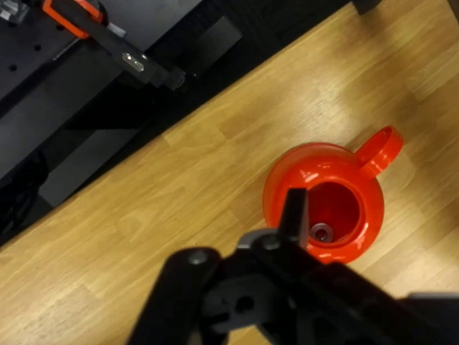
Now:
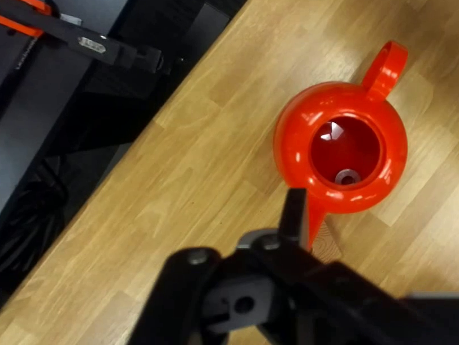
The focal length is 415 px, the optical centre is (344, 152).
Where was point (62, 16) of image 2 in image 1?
[110, 25]
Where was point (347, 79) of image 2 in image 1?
[344, 144]
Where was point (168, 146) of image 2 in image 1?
[169, 162]
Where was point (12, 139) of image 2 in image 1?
[27, 120]
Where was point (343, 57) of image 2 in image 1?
[346, 124]
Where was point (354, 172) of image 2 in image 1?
[328, 227]
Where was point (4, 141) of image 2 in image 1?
[19, 120]
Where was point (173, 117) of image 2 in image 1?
[181, 137]
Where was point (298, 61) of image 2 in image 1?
[306, 117]
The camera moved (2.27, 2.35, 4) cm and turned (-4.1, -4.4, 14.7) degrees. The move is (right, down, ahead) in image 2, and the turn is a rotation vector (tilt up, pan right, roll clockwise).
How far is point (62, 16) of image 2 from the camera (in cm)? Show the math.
Match in image 1: (110, 25)
Lens distortion: small
Without the rotation = (110, 25) rotated by (4.1, 4.4, -14.7) degrees = (119, 57)
Parallax in x = 119 - 62 = 57 px
Pixels from centre = 119 - 344 = -225 px
Depth = (focal length * move right - pixels from centre * move ahead) / parallax = (415 * 2.27 - (-225) * 4) / 57 = (942.05 - (-900)) / 57 = 1842.05 / 57 = 32.3 cm
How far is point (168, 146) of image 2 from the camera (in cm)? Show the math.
Match in image 1: (169, 162)
Lens distortion: small
Without the rotation = (169, 162) rotated by (4.1, 4.4, -14.7) degrees = (210, 171)
Parallax in x = 210 - 168 = 42 px
Pixels from centre = 210 - 344 = -134 px
Depth = (focal length * move right - pixels from centre * move ahead) / parallax = (415 * 2.27 - (-134) * 4) / 42 = (942.05 - (-536)) / 42 = 1478.05 / 42 = 35.2 cm
